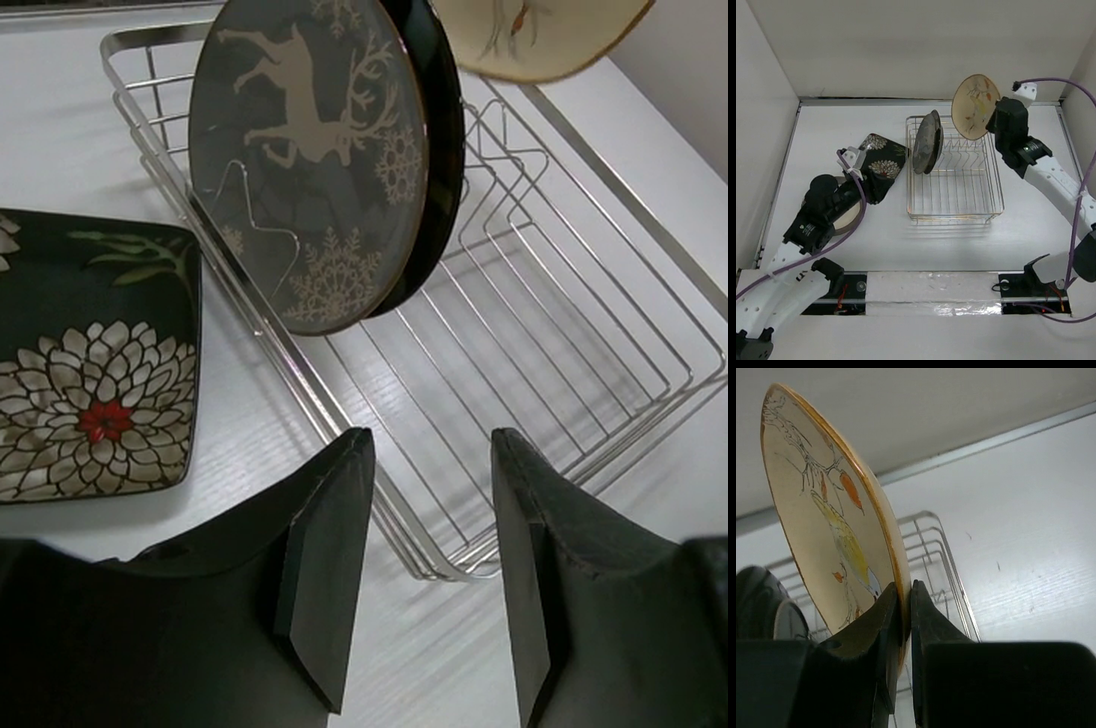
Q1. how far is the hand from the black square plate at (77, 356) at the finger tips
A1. Approx. 12.5 in

